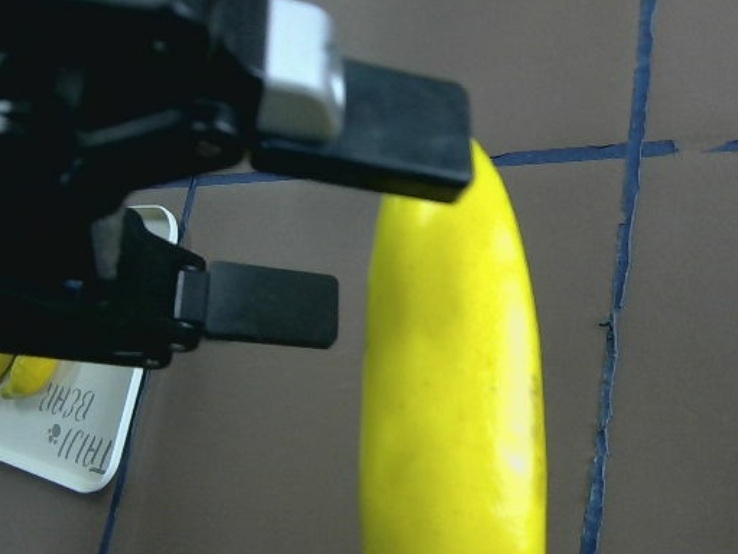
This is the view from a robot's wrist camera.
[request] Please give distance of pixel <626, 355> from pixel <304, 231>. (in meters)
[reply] 0.273 m.
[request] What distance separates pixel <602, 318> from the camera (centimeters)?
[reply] 39.6 cm.
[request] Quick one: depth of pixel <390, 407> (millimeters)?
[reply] 146 mm.
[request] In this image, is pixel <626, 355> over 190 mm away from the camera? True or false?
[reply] True.
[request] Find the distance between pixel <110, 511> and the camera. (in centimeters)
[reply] 57.6 cm.
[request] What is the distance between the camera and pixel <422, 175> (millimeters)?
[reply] 135 mm.
